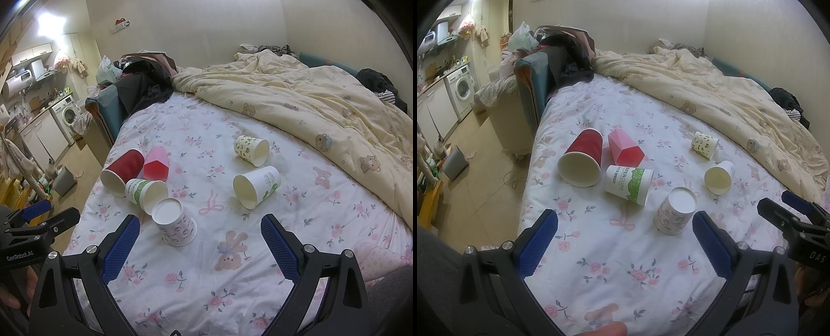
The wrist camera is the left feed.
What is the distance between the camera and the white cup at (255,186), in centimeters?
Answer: about 25.9 cm
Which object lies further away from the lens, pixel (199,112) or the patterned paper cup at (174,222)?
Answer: pixel (199,112)
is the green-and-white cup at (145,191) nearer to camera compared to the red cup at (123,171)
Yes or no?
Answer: yes
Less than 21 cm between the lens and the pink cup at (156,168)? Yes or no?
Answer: no
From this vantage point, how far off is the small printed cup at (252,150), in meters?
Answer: about 0.348 m
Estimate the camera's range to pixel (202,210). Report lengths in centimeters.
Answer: about 31.4 cm
